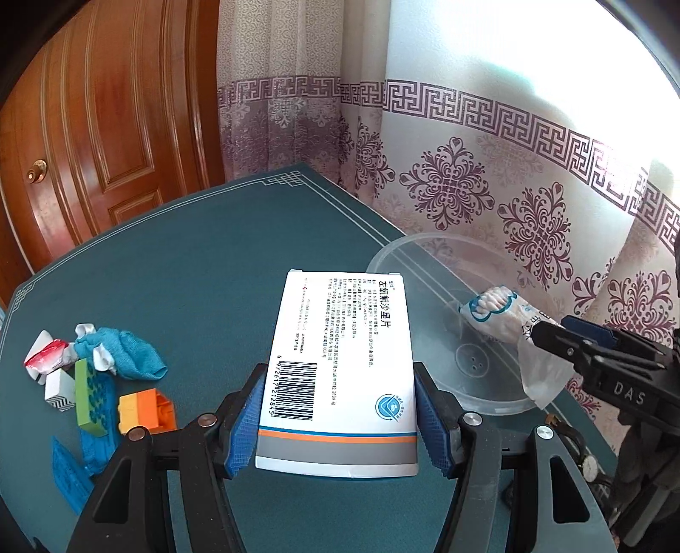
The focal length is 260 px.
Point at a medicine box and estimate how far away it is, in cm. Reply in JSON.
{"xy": [340, 362], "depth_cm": 10.7}
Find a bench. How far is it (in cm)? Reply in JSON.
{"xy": [191, 264], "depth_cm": 29.2}
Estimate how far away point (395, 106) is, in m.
0.273
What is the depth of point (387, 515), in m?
0.133
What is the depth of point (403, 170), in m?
0.330
